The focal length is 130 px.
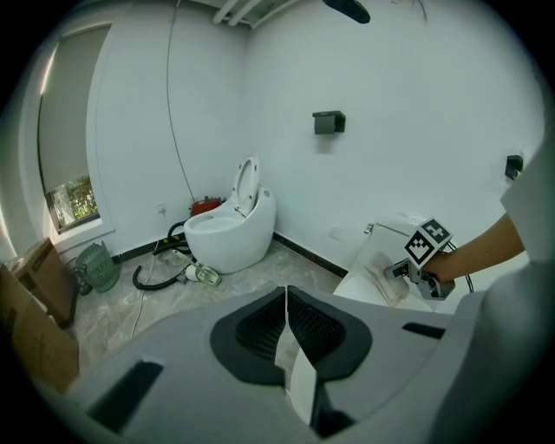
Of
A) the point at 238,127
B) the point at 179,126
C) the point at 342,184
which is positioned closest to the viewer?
the point at 342,184

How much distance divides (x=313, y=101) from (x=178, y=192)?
1.387m

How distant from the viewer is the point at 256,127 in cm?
108.7

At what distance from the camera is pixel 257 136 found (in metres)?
1.107

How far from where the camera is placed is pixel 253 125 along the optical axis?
109.6 centimetres

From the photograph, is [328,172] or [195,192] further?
[195,192]

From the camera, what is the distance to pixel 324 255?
40.10 inches

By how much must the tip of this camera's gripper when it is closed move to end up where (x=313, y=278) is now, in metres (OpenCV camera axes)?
(0.236, 0.379, 0.822)

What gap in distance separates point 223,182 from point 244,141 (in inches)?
19.80

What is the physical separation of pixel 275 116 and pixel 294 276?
4.258ft

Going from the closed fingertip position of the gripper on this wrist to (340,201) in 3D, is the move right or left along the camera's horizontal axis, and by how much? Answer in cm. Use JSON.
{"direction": "right", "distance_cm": 37.8}

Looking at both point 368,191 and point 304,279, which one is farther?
point 304,279

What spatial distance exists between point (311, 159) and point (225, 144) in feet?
3.104

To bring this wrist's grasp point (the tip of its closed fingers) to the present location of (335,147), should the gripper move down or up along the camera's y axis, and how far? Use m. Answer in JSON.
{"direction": "up", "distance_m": 0.516}

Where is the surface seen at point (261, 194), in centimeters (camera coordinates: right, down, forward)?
(-13.1, -18.0, 84.6)

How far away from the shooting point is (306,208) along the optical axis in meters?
1.005

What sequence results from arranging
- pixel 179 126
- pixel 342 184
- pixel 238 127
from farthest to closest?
pixel 238 127
pixel 179 126
pixel 342 184

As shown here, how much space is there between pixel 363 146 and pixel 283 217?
0.845 metres

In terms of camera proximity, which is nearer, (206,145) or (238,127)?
(206,145)

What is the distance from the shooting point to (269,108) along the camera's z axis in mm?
918

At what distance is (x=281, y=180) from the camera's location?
108.9 centimetres

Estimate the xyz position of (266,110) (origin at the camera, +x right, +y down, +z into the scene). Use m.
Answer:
(-0.129, -0.983, 0.943)

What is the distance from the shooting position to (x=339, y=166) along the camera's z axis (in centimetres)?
73.9

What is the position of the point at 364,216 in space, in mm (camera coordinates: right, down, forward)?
(514, -35, 728)

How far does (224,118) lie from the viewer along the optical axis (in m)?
1.064

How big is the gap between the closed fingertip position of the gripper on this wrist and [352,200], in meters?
0.799

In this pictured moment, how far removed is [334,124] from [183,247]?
1.535m
